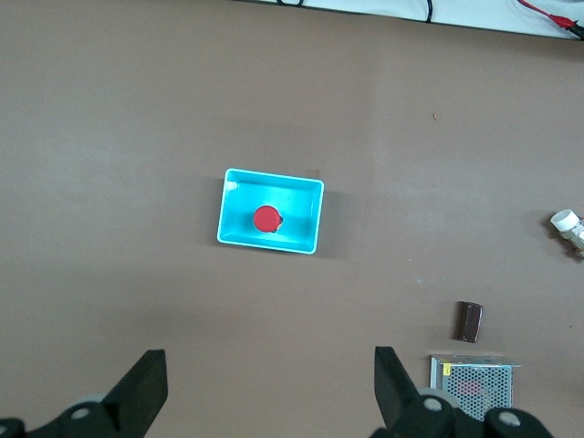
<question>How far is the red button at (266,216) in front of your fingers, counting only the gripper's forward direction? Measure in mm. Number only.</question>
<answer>350</answer>
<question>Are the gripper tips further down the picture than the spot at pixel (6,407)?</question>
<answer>no</answer>
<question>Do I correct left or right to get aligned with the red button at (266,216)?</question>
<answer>left</answer>
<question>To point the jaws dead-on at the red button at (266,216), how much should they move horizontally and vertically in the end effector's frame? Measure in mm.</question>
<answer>left: 30, up: 41</answer>
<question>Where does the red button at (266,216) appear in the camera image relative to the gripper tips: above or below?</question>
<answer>above</answer>
